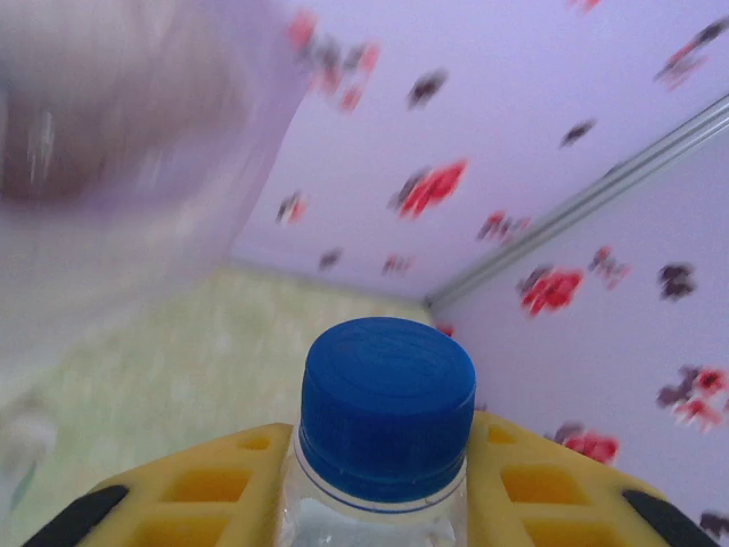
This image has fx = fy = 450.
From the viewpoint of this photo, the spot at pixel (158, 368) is 45.8cm away.
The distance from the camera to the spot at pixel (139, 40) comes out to 31.7cm.
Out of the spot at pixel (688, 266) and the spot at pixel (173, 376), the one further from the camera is the spot at pixel (688, 266).
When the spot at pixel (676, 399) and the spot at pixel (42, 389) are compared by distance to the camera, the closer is the spot at pixel (42, 389).
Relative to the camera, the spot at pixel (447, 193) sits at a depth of 67.0cm.
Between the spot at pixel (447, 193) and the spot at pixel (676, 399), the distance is 45.0cm.
